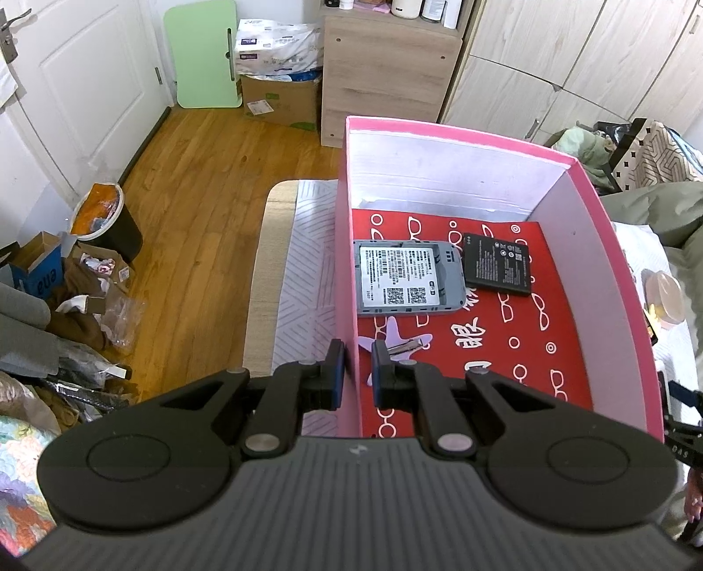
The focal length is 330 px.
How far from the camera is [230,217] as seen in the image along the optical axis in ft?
3.746

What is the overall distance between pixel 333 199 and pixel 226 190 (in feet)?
3.449

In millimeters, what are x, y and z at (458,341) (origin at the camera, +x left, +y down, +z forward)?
(-78, 54, 236)

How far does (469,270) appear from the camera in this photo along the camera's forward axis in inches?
10.19

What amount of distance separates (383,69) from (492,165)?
0.971 meters

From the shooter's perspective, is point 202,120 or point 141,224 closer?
point 141,224

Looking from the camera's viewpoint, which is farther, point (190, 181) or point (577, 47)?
point (190, 181)

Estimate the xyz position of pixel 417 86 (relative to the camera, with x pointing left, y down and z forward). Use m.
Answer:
(-0.221, -0.665, 1.042)

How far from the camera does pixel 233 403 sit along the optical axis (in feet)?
0.238

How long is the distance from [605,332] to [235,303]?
984mm

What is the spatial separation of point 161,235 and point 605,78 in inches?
69.56

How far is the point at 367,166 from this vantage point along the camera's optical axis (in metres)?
0.249

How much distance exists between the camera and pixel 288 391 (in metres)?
0.077

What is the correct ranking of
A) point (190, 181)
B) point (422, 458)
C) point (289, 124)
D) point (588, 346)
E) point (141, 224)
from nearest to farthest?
point (422, 458)
point (588, 346)
point (141, 224)
point (190, 181)
point (289, 124)

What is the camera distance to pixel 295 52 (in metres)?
1.064

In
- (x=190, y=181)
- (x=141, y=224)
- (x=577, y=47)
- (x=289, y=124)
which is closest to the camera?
(x=577, y=47)

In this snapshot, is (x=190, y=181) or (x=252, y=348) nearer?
(x=252, y=348)

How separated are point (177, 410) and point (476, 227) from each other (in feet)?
0.924

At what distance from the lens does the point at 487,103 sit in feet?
3.376

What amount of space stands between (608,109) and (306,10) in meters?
1.296

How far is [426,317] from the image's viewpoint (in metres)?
0.244

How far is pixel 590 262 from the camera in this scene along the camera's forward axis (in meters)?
0.226

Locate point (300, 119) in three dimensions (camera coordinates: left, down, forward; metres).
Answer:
(0.246, -0.671, 1.335)
